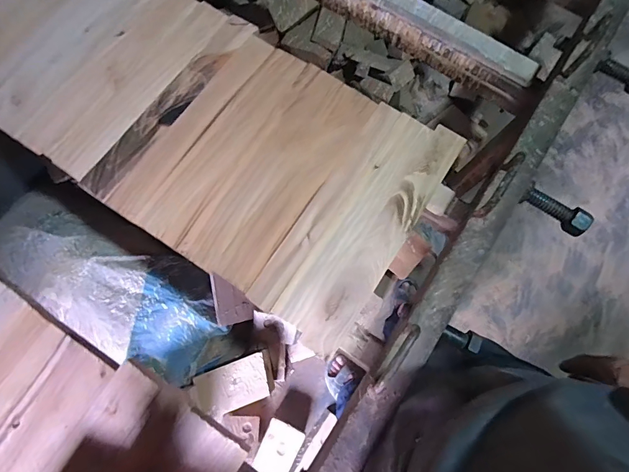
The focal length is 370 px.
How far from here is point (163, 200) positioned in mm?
663

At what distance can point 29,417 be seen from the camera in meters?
0.57

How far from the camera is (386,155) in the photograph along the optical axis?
68.2cm

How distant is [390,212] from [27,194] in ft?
3.59

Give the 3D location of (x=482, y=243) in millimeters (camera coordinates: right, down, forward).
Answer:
(272, 12, 603)

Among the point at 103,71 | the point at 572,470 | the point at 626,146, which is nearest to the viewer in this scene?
the point at 572,470

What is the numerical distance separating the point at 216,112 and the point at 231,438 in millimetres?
557

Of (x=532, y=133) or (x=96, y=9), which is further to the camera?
(x=96, y=9)

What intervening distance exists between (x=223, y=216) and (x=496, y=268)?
3.680ft

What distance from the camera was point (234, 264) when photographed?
63.5 centimetres

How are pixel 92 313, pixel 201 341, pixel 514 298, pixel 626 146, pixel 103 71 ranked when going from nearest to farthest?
1. pixel 103 71
2. pixel 92 313
3. pixel 201 341
4. pixel 514 298
5. pixel 626 146

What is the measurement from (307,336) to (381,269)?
16.7 centimetres

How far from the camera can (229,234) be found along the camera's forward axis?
65.3cm

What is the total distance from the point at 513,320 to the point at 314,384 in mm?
743

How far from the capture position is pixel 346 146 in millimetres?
682

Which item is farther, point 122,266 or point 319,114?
point 122,266

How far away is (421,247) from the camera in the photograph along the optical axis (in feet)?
4.18

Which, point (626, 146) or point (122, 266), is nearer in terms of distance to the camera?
point (122, 266)

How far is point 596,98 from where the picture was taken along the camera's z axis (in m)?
1.53

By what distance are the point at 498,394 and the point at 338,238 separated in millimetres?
352

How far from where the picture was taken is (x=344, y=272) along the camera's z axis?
2.040 ft

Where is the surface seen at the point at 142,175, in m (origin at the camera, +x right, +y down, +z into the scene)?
(-0.310, -0.109, 0.674)

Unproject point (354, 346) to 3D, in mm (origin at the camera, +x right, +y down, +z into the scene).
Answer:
(68, 187, 631)
